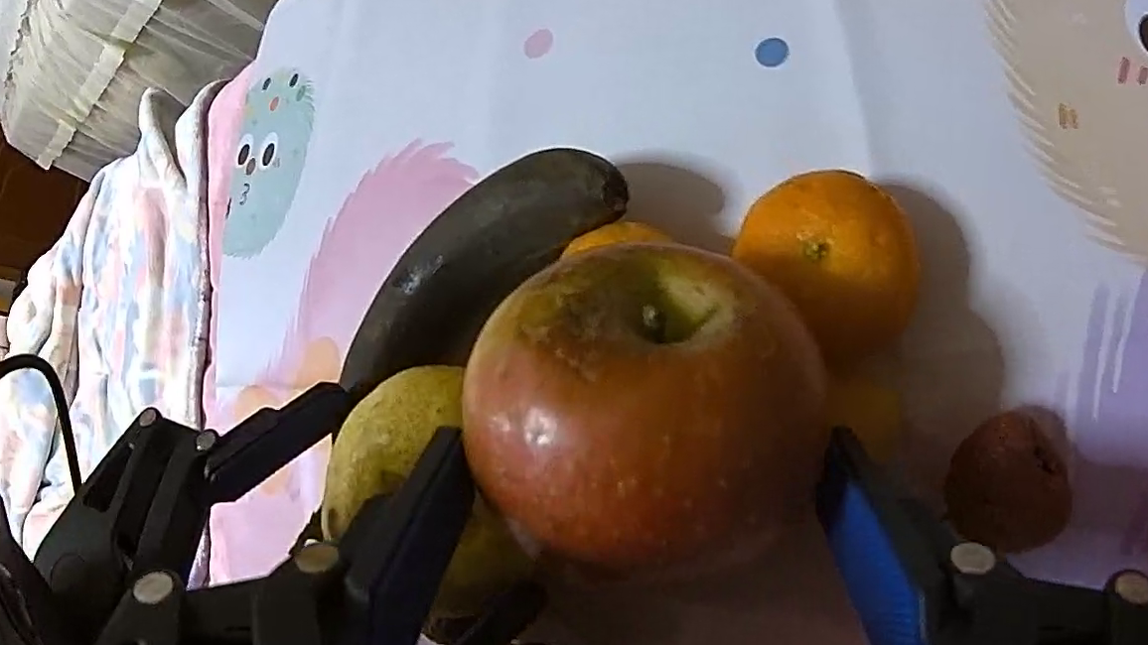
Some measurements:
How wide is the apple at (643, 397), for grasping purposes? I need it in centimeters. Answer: 6 centimeters
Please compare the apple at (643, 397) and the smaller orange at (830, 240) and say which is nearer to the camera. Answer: the apple
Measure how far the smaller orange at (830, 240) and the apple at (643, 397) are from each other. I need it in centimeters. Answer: 6 centimeters
